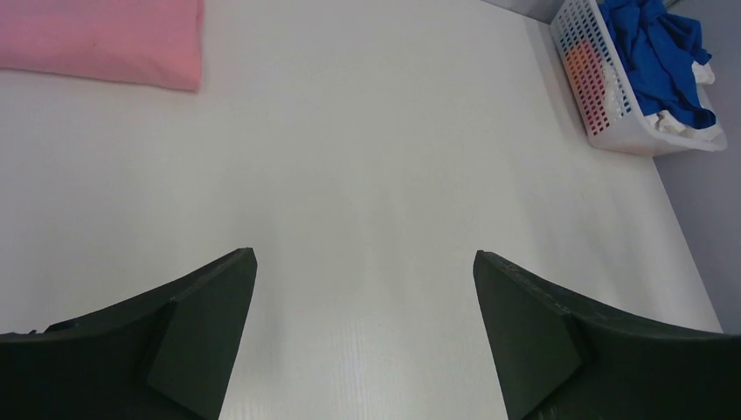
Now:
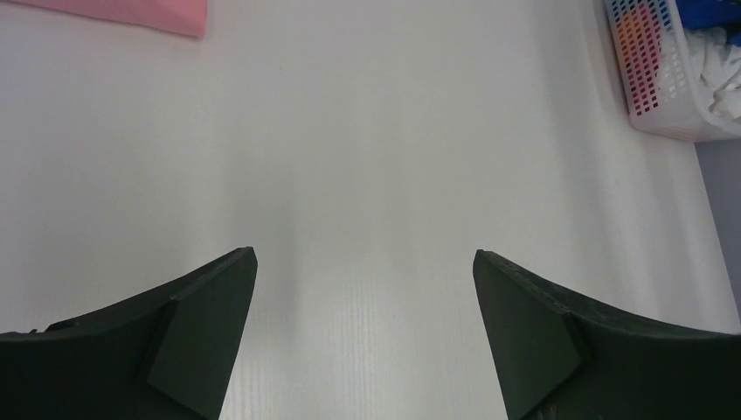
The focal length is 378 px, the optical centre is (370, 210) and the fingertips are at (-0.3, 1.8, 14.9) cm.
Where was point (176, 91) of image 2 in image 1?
[177, 136]
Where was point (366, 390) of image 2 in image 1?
[358, 395]
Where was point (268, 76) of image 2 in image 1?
[257, 119]
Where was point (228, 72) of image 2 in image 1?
[221, 118]
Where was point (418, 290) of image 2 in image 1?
[404, 302]
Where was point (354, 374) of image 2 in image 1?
[346, 380]
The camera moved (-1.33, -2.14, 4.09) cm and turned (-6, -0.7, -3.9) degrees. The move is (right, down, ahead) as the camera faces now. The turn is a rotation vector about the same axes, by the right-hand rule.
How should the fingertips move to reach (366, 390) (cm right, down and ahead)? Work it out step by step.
Same point in image 1: (358, 395)
Lens distortion: small
Corrected for the turn = (358, 395) rotated by (6, 0.7, 3.9) degrees = (352, 347)
Disparity in y = 347 - 390 = -43 px
Pixels from centre = 347 - 210 = 137 px
Depth = (focal length · move down - pixels from centre · move ahead) / disparity = (378 · (-2.14) - 137 · 4.09) / (-43) = (-808.92 - 560.33) / (-43) = -1369.25 / (-43) = 31.8 cm
Right of the camera = (x - centre x) · depth / focal length = (366 - 370) · 31.8 / 378 = -0.3 cm
Down from the camera = (y - centre y) · depth / focal length = (390 - 210) · 31.8 / 378 = 15.1 cm
From the fingertips = (right, down, depth) - fingertips = (-0.3, 15.1, 31.8) - (-0.3, 1.8, 14.9) = (0.0, 13.3, 16.9) cm
Is that point where the fingertips would close? no
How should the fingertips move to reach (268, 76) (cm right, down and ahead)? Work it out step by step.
Same point in image 1: (257, 119)
Lens distortion: small
Corrected for the turn = (257, 119) rotated by (6, 0.7, 3.9) degrees = (266, 69)
Disparity in y = 69 - 76 = -7 px, too small to triangulate
Depth ≈ 34.2 cm
Right of the camera = (x - centre x) · depth / focal length = (268 - 370) · 34.2 / 378 = -9.2 cm
Down from the camera = (y - centre y) · depth / focal length = (76 - 210) · 34.2 / 378 = -12.1 cm
From the fingertips = (right, down, depth) - fingertips = (-9.2, -12.1, 34.2) - (-0.3, 1.8, 14.9) = (-8.9, -13.9, 19.3) cm
Is that point where the fingertips would close? no
